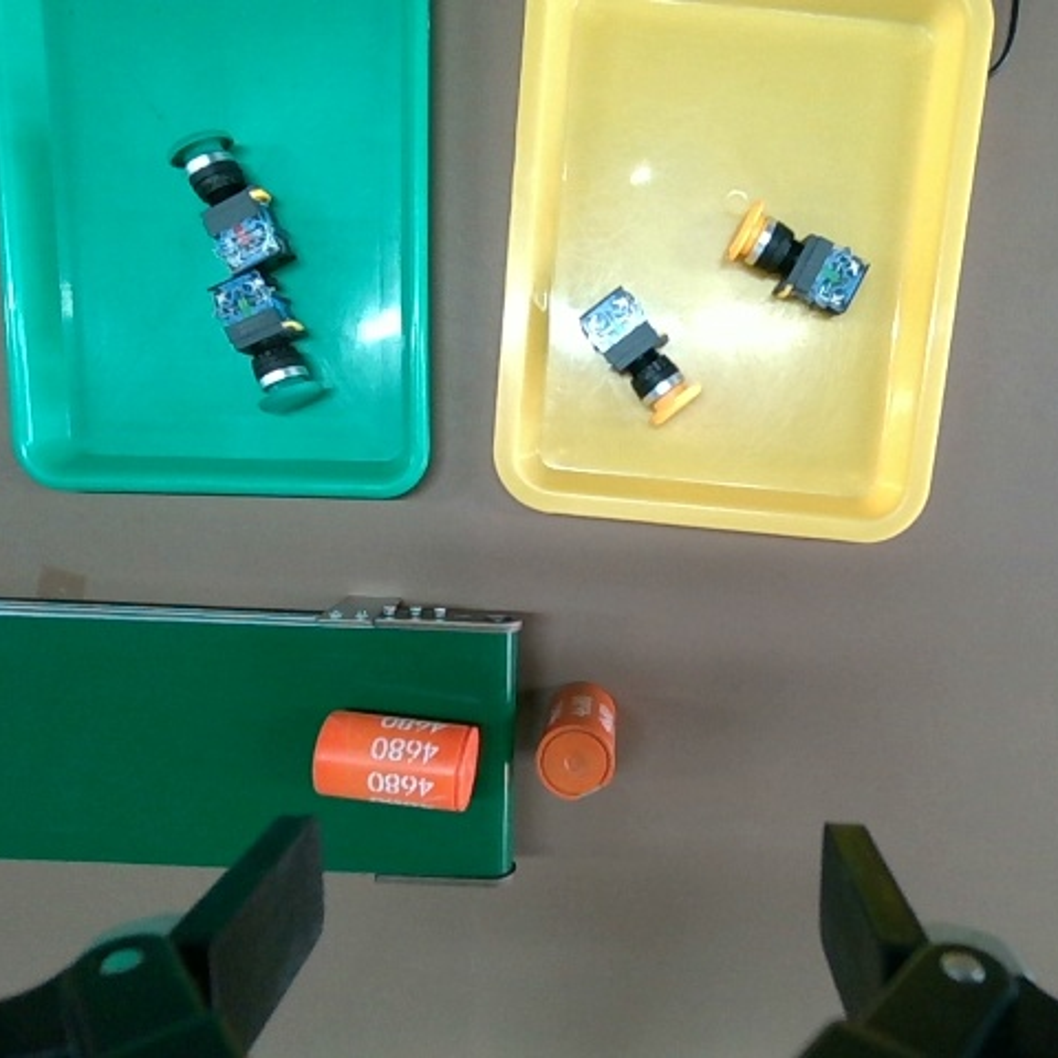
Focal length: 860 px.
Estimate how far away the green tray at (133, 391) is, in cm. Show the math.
Physical size ≈ 25.1 cm
Edge pixels: (1, 249), (426, 249)
Apparent size = 426 - 1 = 425 px
Depth = focal length · physical size / apparent size = 860 · 25.1 / 425 = 50.8 cm
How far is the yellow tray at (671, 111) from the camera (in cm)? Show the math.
Physical size ≈ 26.4 cm
Edge pixels: (509, 240), (957, 274)
Apparent size = √((957 - 509)² + (274 - 240)²) = 449 px
Depth = focal length · physical size / apparent size = 860 · 26.4 / 449 = 50.6 cm
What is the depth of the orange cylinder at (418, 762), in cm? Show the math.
Physical size ≈ 8.7 cm
Edge pixels: (316, 751), (474, 769)
Apparent size = √((474 - 316)² + (769 - 751)²) = 159 px
Depth = focal length · physical size / apparent size = 860 · 8.7 / 159 = 47.1 cm
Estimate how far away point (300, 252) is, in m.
0.521
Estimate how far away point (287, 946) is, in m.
0.135
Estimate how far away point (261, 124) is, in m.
0.511
